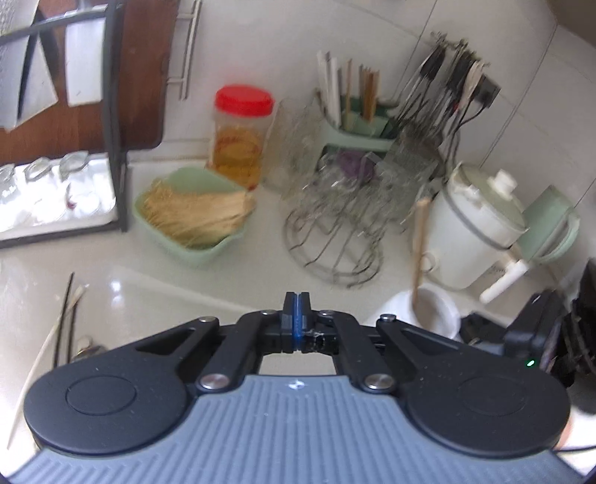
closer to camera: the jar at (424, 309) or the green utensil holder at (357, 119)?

the jar

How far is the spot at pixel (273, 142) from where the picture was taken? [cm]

44.2 cm

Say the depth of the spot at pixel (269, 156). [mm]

461 mm

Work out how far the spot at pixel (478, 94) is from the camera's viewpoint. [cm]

59.9 cm

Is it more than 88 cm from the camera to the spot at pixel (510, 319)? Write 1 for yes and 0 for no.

0

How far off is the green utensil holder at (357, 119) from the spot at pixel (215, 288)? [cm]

38.0 cm

